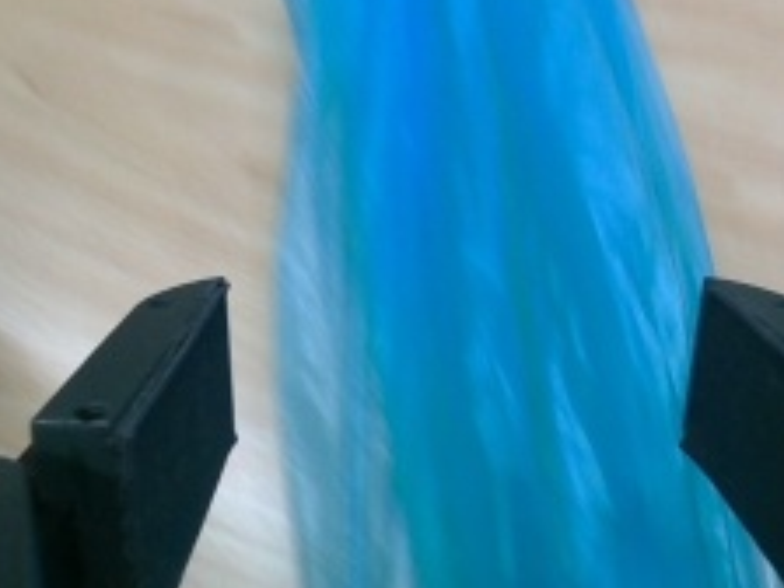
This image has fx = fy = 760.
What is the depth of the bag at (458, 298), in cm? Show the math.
Real span ≈ 12.4 cm
Edge pixels: (278, 330), (709, 255)
Span in the image = √((709 − 278)² + (330 − 255)²) = 437 px
Distance = focal length × real span ÷ span in the image = 760 × 12.4 ÷ 437 = 21.6 cm
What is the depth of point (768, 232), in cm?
22.5
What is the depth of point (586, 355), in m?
0.20
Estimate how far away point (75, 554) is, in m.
0.07
